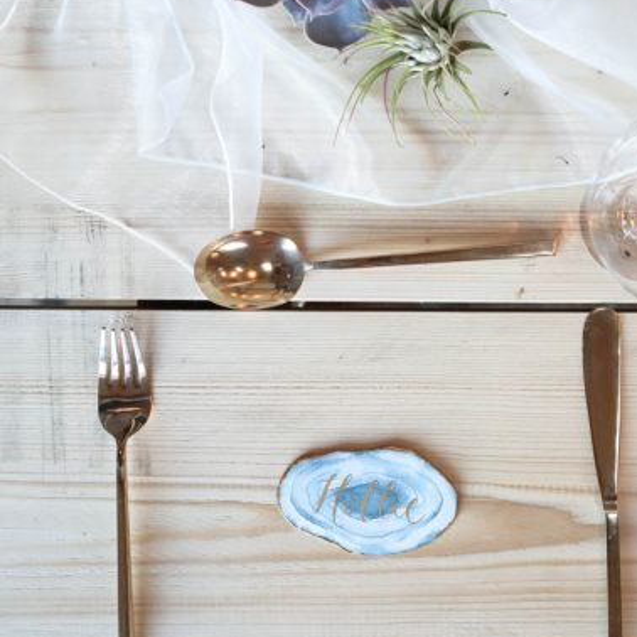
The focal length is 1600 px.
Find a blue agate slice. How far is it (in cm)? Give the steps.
Position in the image: (368, 499)
Edges: (280, 492), (455, 508)
Size in the image = √((455 - 280)² + (508 - 492)²) = 176 px
Physical size ≈ 9.8 cm
Depth = focal length × physical size / size in the image = 1600 × 9.8 / 176 = 89.1 cm
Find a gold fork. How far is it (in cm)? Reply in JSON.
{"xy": [122, 425], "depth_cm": 88.9}
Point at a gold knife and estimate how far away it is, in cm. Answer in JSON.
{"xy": [607, 467], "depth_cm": 88.5}
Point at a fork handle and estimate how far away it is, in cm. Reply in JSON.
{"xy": [123, 582], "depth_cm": 88.7}
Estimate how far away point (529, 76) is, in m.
0.87
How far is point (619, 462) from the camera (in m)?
0.89
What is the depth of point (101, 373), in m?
0.89
